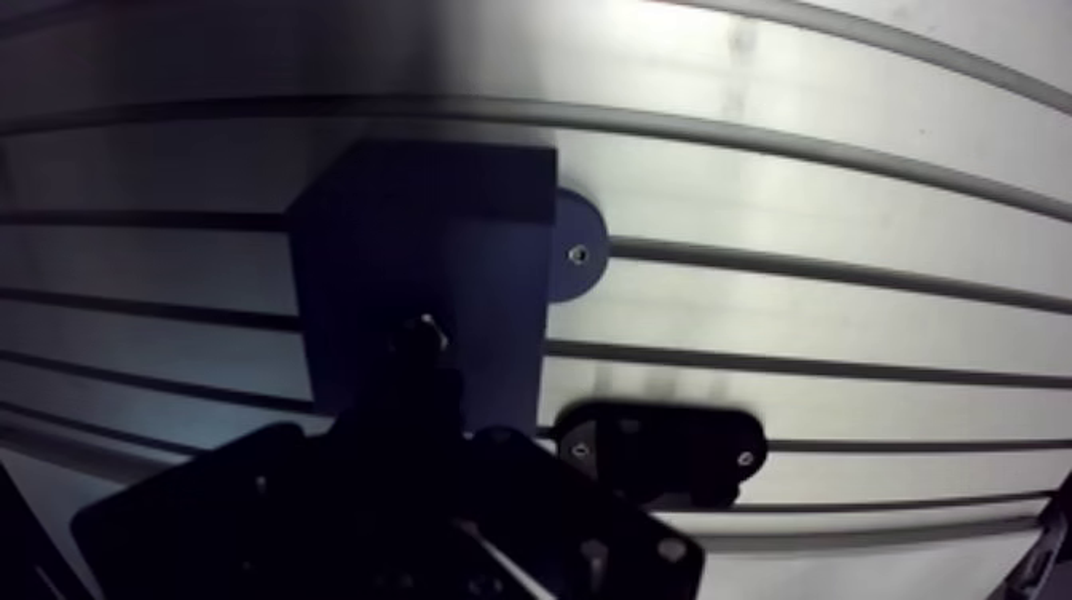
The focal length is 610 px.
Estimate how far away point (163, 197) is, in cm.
23.0
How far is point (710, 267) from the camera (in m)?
0.237
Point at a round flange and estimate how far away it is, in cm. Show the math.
Location: (578, 232)
Endpoints: (577, 295), (582, 196)
Apparent size = √((582 - 577)² + (295 - 196)²) = 99 px
True size ≈ 3.9 cm
Depth = focal length × true size / apparent size = 610 × 3.9 / 99 = 24.0 cm
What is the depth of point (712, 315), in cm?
24.8
